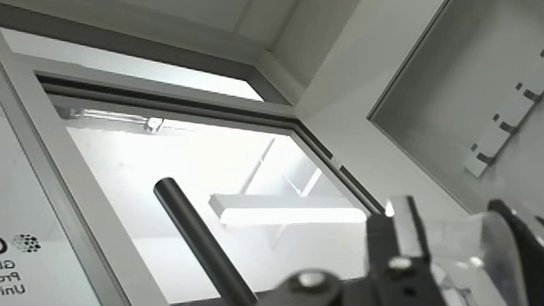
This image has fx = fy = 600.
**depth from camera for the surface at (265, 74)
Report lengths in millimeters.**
2363 mm

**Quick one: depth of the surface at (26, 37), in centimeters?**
157.2 cm

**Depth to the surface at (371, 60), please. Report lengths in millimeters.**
2039 mm

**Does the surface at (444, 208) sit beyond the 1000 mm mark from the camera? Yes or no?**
yes

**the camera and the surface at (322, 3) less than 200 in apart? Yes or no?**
yes

